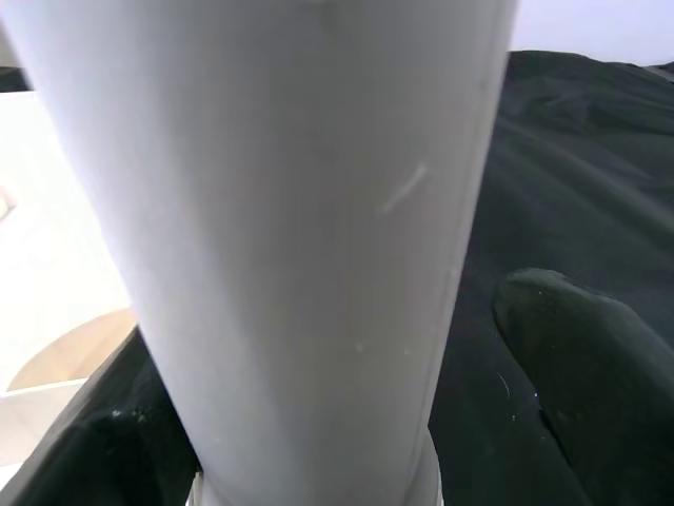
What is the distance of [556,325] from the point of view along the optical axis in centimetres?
7.7

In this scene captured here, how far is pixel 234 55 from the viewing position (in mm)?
38

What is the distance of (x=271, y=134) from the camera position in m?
0.041

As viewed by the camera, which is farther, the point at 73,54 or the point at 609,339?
the point at 609,339

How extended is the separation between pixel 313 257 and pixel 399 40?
2.3 cm

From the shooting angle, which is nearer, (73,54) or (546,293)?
(73,54)

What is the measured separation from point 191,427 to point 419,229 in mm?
45

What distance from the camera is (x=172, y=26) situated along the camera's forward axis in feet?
0.121

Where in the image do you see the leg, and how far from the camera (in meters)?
(306, 212), 0.045 meters

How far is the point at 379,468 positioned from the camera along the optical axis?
6.2 centimetres

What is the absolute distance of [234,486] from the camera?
65 mm

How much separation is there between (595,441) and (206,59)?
0.243ft

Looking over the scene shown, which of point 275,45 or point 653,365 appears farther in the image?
point 653,365

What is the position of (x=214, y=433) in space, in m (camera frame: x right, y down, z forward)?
(-0.018, 0.027, 0.061)

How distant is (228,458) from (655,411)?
0.061 m

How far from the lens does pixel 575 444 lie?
68mm

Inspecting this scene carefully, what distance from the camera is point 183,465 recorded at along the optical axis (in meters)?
0.063

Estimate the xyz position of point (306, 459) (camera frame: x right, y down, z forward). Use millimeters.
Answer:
(-4, 29, 58)
